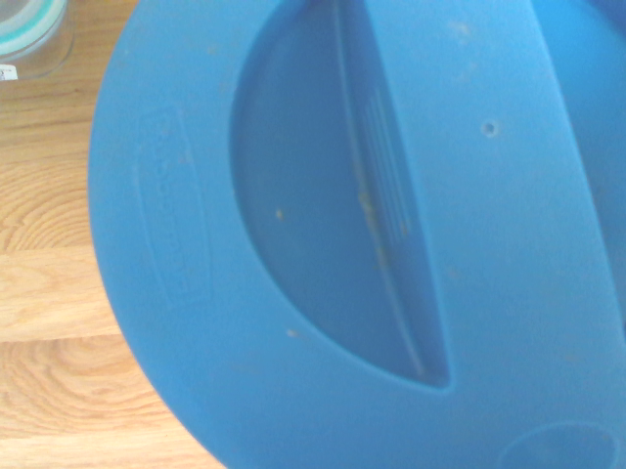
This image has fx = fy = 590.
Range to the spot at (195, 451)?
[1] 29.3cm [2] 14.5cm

1

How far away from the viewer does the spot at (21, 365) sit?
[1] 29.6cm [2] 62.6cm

1

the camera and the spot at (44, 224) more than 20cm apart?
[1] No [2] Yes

2

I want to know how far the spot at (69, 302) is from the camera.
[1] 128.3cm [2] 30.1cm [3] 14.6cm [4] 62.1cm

2

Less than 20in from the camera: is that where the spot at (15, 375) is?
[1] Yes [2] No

1

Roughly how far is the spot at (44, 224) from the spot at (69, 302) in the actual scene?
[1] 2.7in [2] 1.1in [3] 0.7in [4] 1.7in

4

